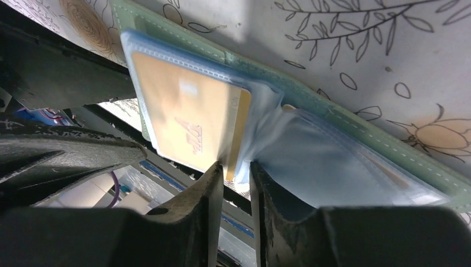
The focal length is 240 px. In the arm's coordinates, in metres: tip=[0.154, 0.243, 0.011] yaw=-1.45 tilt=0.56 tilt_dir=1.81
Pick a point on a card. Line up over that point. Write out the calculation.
Card: at (196, 105)
Going straight down, the gripper lands at: (236, 165)
Gap right in the picture ≈ -0.020 m
Gap up in the picture ≈ 0.046 m
Picture right, in the arm's axes = (cos(yaw), sin(yaw)) = (cos(-1.45), sin(-1.45)) = (0.121, -0.993)
Picture up, in the arm's axes = (-sin(yaw), cos(yaw)) = (0.993, 0.121)
Move = gap right * picture right + gap up * picture up = -0.020 * (0.121, -0.993) + 0.046 * (0.993, 0.121) = (0.043, 0.025) m
New position = tip + move = (0.154, 0.243) + (0.043, 0.025) = (0.197, 0.268) m
Length of the move = sqrt(0.043^2 + 0.025^2) = 0.050 m
Lined up before moving (within 0.02 m)? 0.050 >= 0.02, so no
